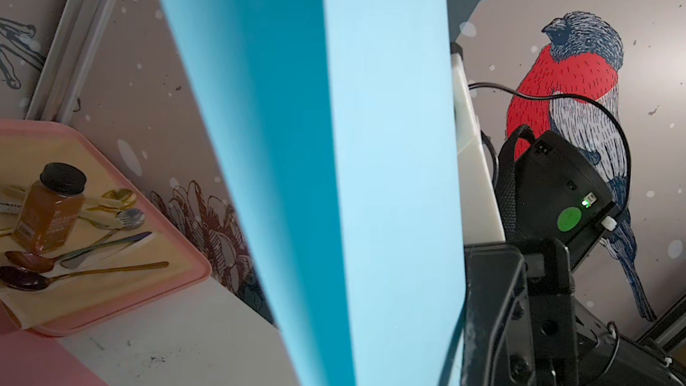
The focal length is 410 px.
Suppose you trimmed away the left half of the picture. Would most of the jar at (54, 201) remain?
no
If the jar is the target, which direction of camera turn would correct the aim, left or right?
left
